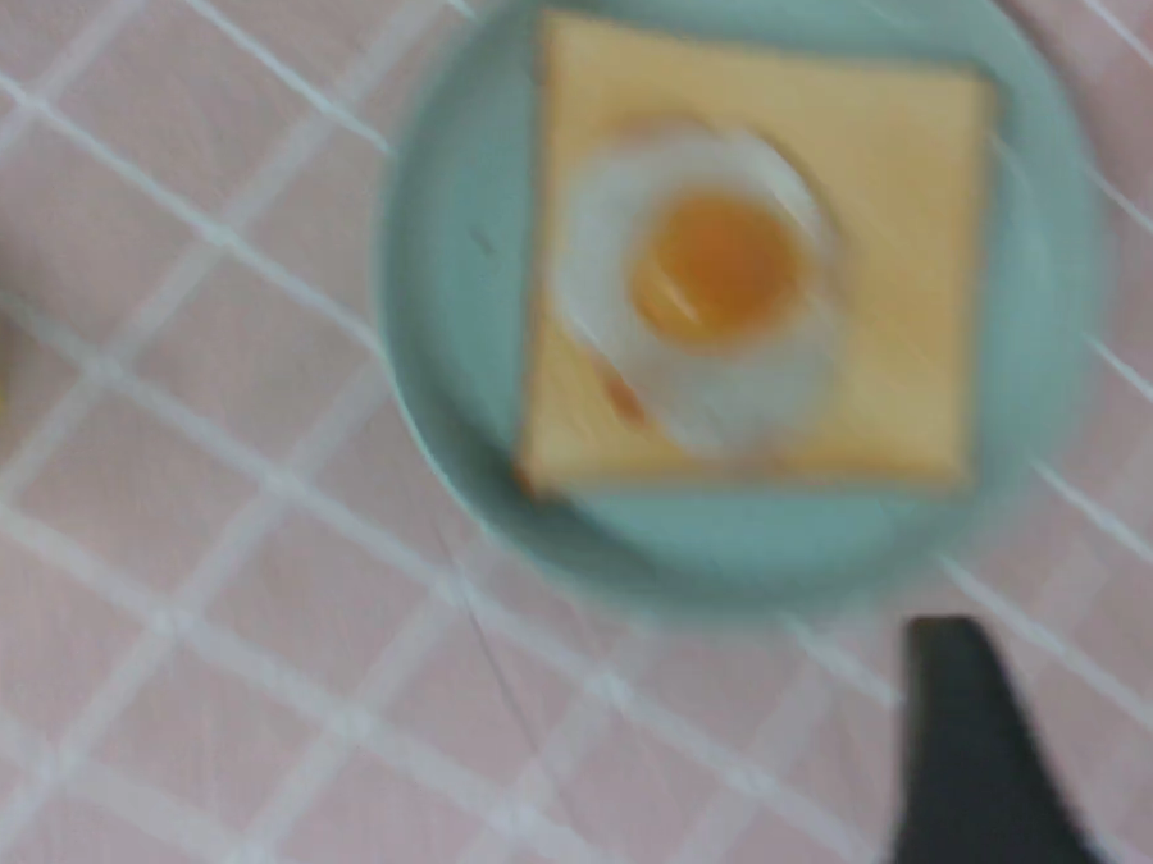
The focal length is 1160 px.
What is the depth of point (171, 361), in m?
0.27
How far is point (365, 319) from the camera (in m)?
0.28
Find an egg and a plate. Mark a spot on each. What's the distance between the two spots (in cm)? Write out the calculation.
Egg: at (697, 286), depth ≈ 26.7 cm
Plate: at (680, 552), depth ≈ 30.5 cm
Difference in the image plane ≈ 6.6 cm
Depth difference = 30.5 - 26.7 = 3.8 cm
Distance = √(difference in the image plane² + depth difference²) = √(6.6² + 3.8²) = 7.6 cm
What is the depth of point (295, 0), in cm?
27.2
